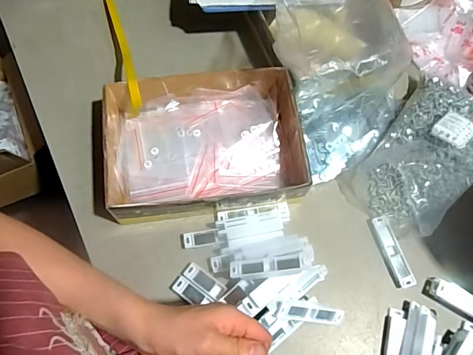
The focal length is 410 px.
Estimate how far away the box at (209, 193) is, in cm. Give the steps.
Opposite edges: (104, 155), (301, 129)
Physical span ≈ 27.0 cm
Apparent span = √((301 − 104)² + (155 − 129)²) = 199 px
Distance = focal length × physical span / apparent span = 410 × 27.0 / 199 = 55.6 cm
